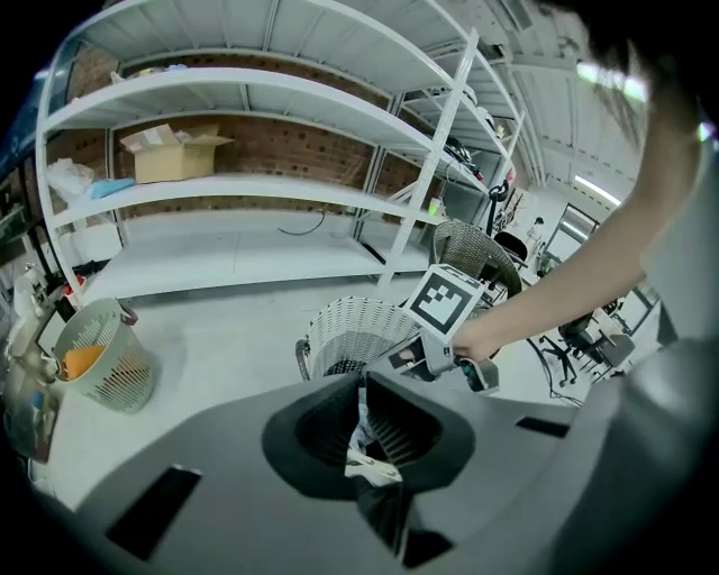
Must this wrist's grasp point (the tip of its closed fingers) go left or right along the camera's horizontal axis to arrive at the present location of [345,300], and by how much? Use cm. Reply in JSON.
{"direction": "left", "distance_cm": 5.2}

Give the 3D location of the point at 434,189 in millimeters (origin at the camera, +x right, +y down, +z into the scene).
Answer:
(873, -1208, 1751)

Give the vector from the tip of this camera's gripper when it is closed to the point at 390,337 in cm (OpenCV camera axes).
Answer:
(9.2, 10.6, 44.6)

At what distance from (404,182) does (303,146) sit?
1.053 m

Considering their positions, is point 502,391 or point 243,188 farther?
point 502,391

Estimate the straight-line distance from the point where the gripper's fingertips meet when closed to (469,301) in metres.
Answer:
0.121

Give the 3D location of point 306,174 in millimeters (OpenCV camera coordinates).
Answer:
(-419, -891, 1119)

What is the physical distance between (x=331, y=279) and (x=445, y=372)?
1.126m

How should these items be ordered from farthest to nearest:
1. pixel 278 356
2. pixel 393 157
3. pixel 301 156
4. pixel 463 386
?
1. pixel 393 157
2. pixel 301 156
3. pixel 278 356
4. pixel 463 386

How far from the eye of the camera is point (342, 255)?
3.910 ft

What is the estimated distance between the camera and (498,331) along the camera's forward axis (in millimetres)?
171

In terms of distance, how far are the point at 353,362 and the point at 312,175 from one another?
133.1 cm

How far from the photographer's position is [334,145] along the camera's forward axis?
1059 mm

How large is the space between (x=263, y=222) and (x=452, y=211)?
1.953 m

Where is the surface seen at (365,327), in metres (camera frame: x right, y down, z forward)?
(0.016, 0.124, 0.555)

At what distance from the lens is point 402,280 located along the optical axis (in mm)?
1553

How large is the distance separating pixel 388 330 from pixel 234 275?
76.6cm

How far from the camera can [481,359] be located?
186 mm

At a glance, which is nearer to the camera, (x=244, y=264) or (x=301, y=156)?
(x=244, y=264)

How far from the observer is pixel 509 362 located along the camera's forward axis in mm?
1026

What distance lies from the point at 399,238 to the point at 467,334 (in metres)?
1.014

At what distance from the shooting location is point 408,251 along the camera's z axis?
167.2cm

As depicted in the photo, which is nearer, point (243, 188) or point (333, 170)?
point (243, 188)

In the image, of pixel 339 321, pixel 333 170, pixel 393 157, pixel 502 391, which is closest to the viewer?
pixel 339 321

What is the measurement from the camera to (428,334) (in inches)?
7.00

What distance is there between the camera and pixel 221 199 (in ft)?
3.021

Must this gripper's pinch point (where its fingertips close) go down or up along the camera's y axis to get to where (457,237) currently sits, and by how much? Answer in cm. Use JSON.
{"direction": "up", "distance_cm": 32.5}
